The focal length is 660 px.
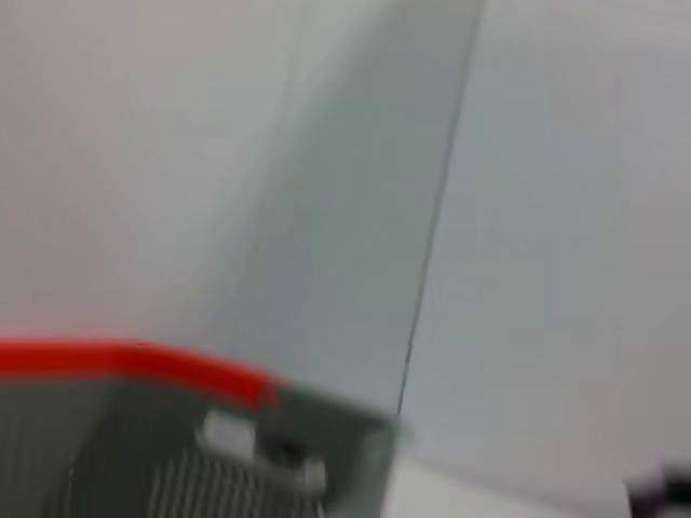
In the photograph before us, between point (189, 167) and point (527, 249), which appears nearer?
point (189, 167)

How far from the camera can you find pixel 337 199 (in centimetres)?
71.0

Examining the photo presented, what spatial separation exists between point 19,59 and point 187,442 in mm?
276

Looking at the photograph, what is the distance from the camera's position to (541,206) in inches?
34.81

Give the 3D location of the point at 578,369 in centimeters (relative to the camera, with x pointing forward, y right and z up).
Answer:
(85.1, 30.8, -13.6)

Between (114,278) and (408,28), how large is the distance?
17.90 inches

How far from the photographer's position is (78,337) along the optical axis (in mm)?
478

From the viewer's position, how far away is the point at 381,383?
2.908 feet

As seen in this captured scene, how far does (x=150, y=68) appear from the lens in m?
0.478

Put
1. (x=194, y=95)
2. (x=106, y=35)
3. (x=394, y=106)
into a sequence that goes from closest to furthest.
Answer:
(x=106, y=35)
(x=194, y=95)
(x=394, y=106)

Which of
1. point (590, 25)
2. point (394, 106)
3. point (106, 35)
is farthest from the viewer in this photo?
point (590, 25)

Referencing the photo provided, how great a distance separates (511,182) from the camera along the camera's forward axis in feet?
2.966

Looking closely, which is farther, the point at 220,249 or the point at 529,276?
the point at 529,276

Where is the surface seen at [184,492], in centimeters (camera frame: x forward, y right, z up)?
(47.2, -11.0, -16.3)

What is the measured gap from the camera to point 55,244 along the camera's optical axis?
17.62 inches

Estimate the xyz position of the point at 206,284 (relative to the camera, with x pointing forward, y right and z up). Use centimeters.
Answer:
(57.3, -11.5, -1.8)

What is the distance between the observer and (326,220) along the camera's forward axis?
70.2cm

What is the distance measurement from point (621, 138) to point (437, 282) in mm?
303

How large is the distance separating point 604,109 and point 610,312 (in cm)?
26.2

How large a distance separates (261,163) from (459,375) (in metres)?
0.472

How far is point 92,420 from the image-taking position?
47.2 centimetres

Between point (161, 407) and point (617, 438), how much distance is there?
0.598 m

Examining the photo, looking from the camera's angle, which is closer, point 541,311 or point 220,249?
point 220,249
